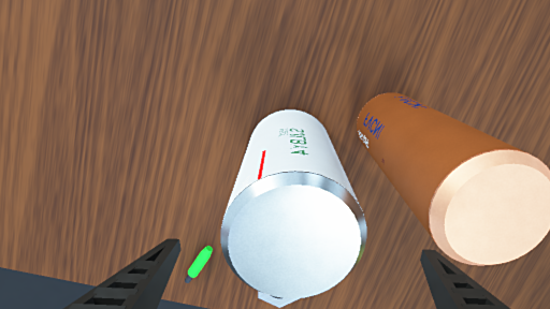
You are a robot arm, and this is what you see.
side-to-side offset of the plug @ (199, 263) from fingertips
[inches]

left by 4 in

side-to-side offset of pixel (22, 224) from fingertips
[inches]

left by 10 in

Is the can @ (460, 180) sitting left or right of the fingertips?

right

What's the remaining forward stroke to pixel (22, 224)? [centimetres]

11 cm

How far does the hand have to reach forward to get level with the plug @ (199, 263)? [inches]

4 in

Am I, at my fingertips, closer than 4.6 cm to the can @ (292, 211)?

yep

